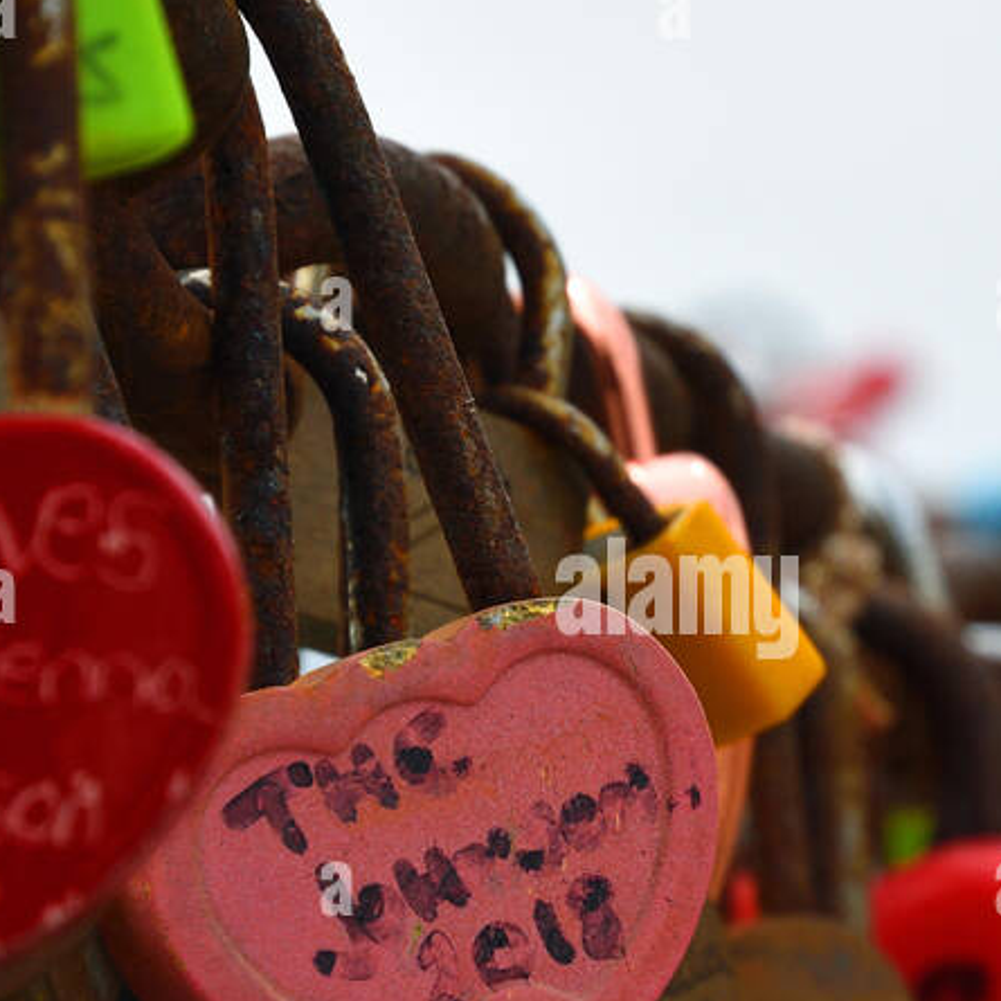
<question>How far does the camera sit from the yellow padlock seen at [707, 615]?
A: 40mm B: 82mm C: 168mm D: 346mm</question>
<answer>D: 346mm</answer>
<question>Say the depth of the pink heart-shaped padlock seen at [430, 862].
A: 308mm B: 178mm</question>
<answer>A: 308mm</answer>
